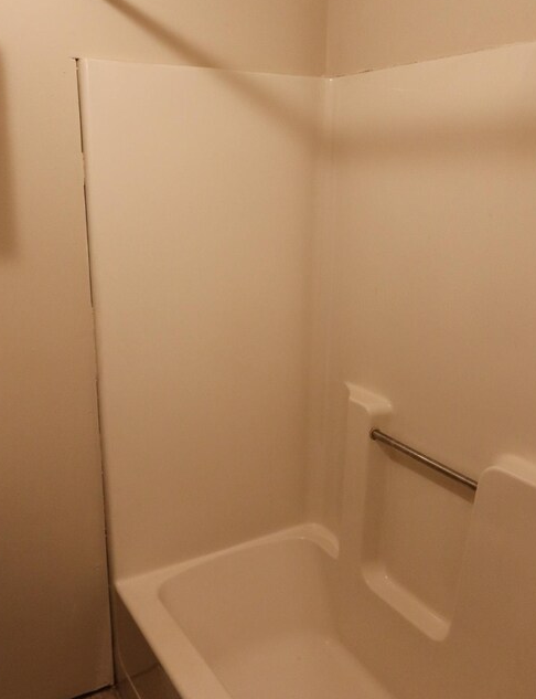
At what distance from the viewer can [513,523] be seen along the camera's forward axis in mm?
1308

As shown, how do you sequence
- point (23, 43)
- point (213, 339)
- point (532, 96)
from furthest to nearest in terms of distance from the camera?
point (213, 339)
point (23, 43)
point (532, 96)

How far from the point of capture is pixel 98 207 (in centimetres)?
159

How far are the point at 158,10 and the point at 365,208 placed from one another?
71 centimetres

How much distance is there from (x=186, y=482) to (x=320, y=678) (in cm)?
67

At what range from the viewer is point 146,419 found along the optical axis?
5.79 feet

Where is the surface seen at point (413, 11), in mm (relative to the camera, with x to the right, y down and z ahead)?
(344, -799, 1512)

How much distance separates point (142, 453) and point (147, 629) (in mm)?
446

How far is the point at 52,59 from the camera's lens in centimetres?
149

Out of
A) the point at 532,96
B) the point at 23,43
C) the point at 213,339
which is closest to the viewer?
the point at 532,96

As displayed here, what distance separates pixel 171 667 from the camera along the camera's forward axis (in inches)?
58.2

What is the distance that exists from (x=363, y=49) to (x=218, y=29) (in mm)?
381

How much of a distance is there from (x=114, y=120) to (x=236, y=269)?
495 mm

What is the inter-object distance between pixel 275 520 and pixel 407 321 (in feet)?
2.69

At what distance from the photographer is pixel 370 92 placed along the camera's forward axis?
166cm

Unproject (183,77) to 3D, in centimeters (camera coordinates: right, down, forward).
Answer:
(-21, -68, 162)

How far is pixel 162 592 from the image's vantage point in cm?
179

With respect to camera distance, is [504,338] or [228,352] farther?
[228,352]

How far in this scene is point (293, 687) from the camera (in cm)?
179

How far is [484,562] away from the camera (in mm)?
1385

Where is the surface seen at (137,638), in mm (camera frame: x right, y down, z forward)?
(-337, 747, 1678)

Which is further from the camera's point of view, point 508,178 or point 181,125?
point 181,125
